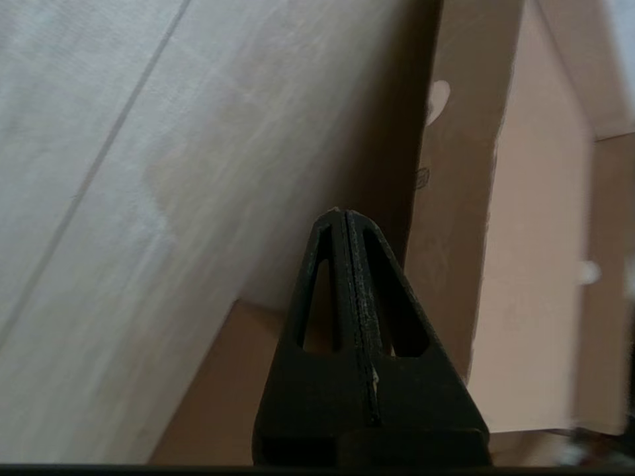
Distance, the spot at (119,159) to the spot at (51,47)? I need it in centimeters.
4.9 cm

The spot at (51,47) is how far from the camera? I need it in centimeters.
15.6 cm

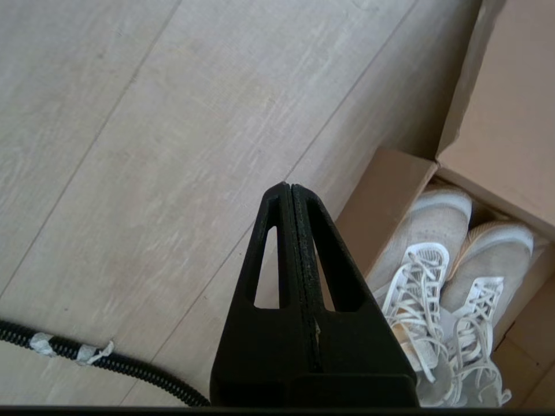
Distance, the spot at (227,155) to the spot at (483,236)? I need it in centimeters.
33.0 cm

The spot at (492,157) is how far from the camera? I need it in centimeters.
33.8 cm

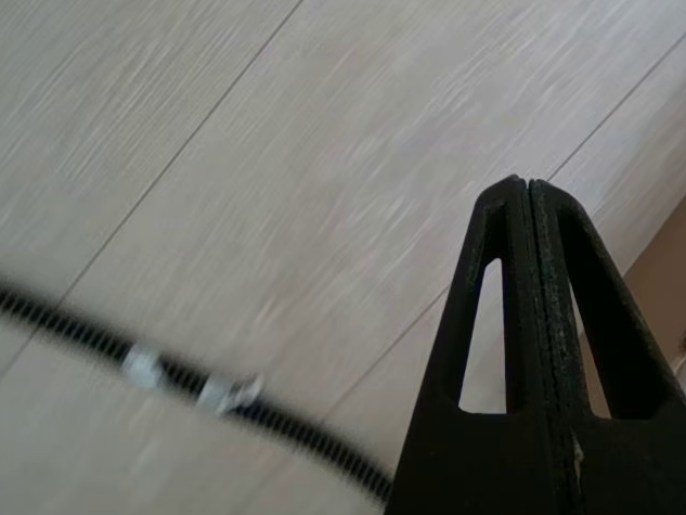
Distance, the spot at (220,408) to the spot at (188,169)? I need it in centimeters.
17.9 cm

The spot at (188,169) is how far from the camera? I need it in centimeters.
50.5 cm

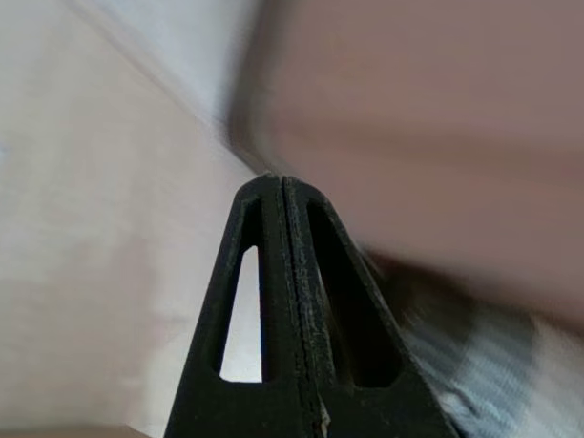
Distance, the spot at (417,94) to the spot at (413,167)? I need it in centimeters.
6.5 cm

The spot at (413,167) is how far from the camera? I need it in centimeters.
56.7 cm

